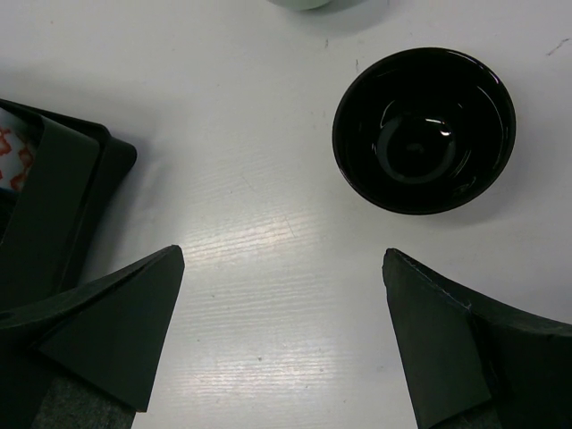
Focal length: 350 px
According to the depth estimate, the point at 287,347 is 0.293 m from the camera.
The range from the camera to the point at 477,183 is 0.218 m.
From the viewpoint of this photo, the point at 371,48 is 0.305 m away.
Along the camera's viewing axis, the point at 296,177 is 0.310 m out.
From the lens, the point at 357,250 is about 0.287 m away.
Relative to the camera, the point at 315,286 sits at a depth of 0.293 m.
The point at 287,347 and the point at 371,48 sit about 0.266 m from each other.
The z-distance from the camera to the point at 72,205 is 0.296 m.
